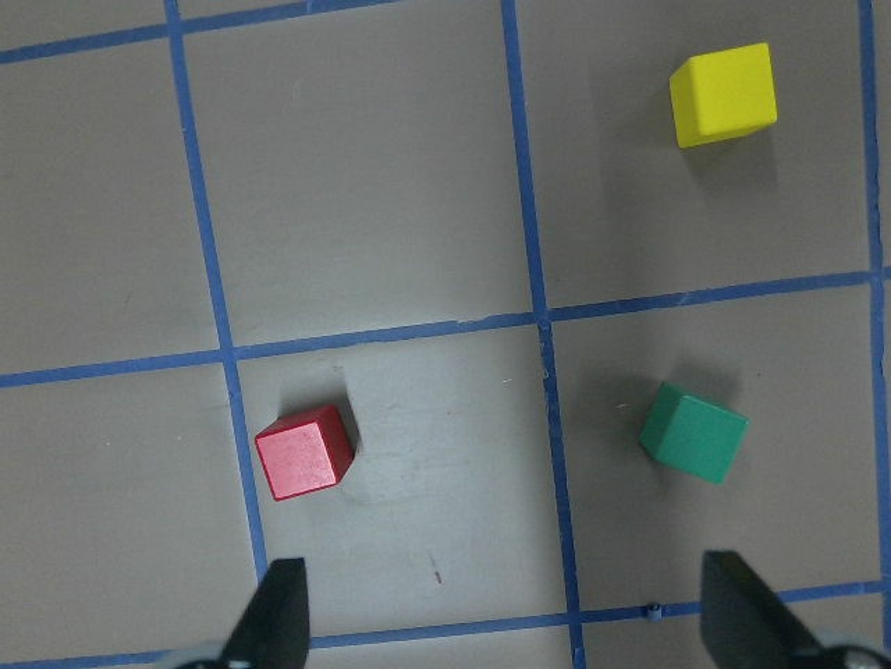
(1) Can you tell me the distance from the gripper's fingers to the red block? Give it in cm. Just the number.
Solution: 30.6
